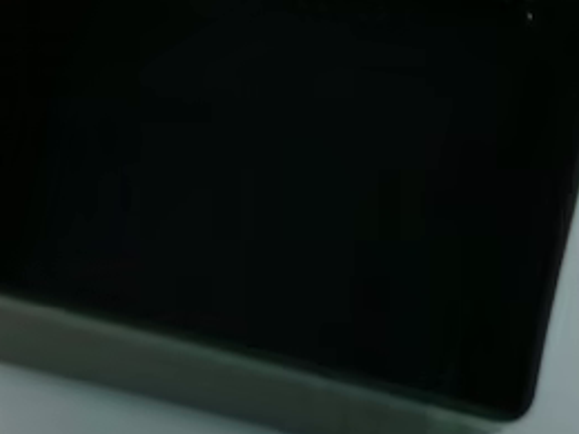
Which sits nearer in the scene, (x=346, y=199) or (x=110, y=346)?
(x=110, y=346)

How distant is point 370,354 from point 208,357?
0.325 ft

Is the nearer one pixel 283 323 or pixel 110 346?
pixel 110 346

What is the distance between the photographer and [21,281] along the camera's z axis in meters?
0.215

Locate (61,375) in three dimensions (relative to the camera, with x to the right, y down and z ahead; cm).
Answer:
(-3.5, 2.5, 20.8)

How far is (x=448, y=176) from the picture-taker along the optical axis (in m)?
0.215

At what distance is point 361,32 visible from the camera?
220 millimetres

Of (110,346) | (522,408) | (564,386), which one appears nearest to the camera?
(522,408)

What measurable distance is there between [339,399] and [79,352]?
44 millimetres

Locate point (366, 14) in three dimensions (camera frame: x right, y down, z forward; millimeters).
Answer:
(12, -32, 221)

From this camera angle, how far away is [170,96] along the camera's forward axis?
0.721 feet

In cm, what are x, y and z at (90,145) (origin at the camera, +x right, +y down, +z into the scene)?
(-3.2, -1.2, 21.9)

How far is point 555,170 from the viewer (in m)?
0.119

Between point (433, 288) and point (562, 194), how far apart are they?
4.06 inches

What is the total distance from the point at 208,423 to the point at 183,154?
43 millimetres

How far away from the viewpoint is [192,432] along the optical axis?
21.0 centimetres

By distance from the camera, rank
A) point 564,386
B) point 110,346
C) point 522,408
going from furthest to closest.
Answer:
point 564,386 → point 110,346 → point 522,408

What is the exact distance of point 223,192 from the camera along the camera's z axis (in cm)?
21.6

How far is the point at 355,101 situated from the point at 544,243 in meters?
0.110

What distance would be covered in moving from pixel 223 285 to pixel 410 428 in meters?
0.083

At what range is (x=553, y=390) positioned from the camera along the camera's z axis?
210mm

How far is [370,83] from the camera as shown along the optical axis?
0.717 feet
